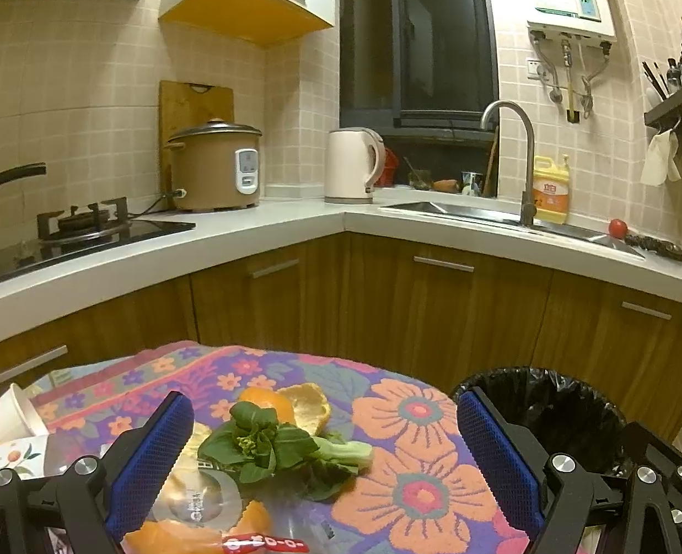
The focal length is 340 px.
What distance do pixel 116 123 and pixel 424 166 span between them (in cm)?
115.9

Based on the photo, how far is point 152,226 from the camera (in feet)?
1.871

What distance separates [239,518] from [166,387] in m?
0.215

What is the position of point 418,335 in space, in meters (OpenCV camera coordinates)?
(0.196, 0.146, 0.834)

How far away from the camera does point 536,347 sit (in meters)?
0.672

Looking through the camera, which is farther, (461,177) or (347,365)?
(461,177)

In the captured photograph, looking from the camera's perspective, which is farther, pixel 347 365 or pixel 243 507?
pixel 347 365

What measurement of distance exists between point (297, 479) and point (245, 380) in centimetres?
15.1

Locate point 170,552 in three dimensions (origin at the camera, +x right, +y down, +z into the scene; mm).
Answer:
(-78, 127, 102)

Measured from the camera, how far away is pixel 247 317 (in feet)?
2.097

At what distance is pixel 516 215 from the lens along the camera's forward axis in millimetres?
1075

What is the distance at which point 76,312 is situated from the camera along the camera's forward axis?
0.339m

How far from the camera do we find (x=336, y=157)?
1018 mm

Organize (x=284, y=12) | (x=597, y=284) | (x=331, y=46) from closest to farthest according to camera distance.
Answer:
(x=597, y=284) < (x=284, y=12) < (x=331, y=46)

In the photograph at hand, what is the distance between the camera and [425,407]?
28.9 cm

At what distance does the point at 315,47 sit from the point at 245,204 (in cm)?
84.4

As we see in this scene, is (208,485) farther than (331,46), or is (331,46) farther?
(331,46)

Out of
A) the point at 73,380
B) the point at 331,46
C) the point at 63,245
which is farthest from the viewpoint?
the point at 331,46

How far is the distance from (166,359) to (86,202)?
74.8cm

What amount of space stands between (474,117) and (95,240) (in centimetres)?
130.3

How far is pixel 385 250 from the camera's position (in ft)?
2.706

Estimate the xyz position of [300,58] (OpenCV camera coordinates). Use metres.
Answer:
(-0.150, -0.879, 1.148)

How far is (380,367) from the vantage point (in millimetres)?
918
